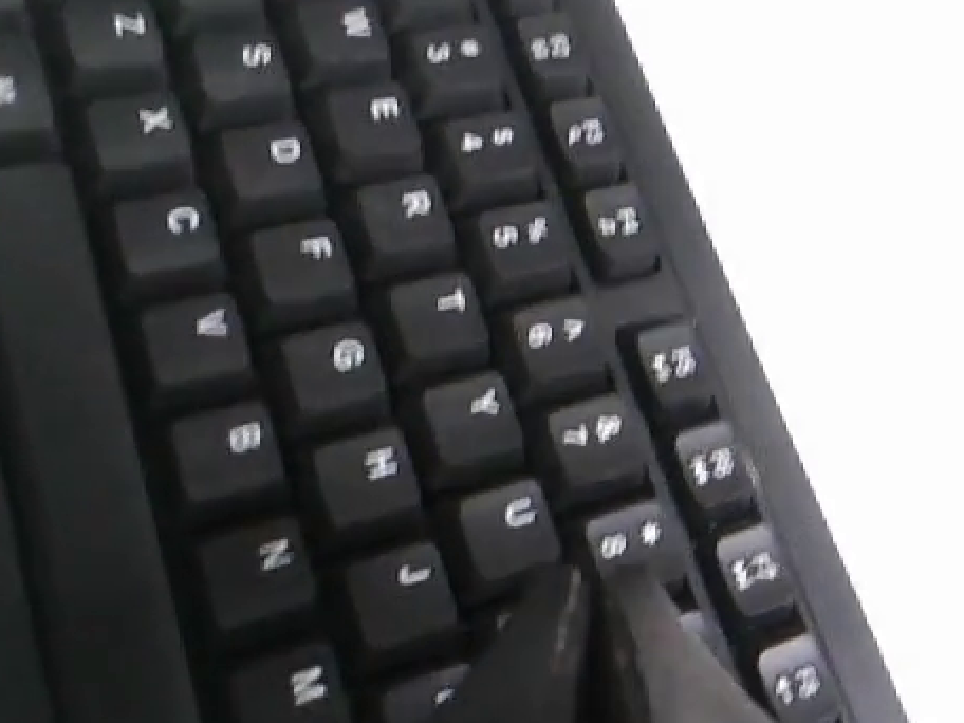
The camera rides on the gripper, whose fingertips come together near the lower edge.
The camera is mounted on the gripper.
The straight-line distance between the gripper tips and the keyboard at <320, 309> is 8.5 centimeters.
